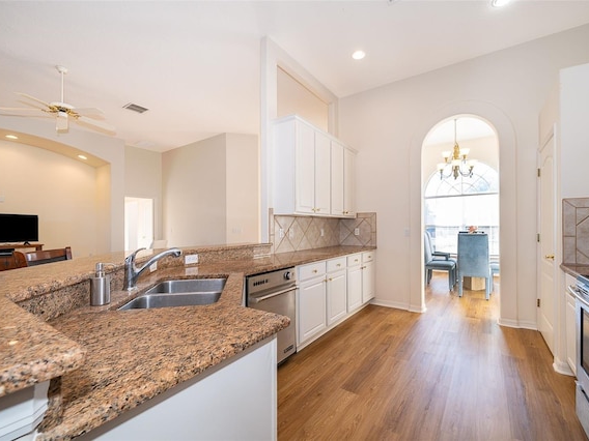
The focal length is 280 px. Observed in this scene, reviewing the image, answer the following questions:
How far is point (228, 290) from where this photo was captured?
56.0 inches

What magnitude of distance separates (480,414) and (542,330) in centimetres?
163

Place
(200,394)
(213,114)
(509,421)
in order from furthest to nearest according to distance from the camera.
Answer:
(213,114), (509,421), (200,394)

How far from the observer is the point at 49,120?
5270 millimetres

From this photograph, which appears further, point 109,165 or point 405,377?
point 109,165

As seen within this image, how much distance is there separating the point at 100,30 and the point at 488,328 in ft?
17.0

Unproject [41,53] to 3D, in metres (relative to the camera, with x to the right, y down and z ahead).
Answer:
(-2.89, -1.92, 3.26)

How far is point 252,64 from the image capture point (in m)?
3.53

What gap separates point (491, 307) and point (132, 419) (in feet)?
14.3

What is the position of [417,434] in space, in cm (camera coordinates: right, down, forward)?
(71, 123, 155)

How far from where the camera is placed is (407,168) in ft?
12.1

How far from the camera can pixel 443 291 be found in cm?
464

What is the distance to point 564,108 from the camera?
202 centimetres

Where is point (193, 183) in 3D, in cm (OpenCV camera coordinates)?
(-245, -90, 680)

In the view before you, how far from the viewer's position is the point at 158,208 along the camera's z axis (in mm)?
7576

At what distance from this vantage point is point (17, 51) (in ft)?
10.5

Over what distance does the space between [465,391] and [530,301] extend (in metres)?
1.72

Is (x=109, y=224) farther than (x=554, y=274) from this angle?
Yes

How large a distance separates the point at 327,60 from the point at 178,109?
291 centimetres

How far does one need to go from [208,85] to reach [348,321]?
3.82m

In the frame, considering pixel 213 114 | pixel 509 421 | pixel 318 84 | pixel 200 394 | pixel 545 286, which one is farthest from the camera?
pixel 213 114

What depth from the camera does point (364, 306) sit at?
3.79 m

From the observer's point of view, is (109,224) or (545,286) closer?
(545,286)
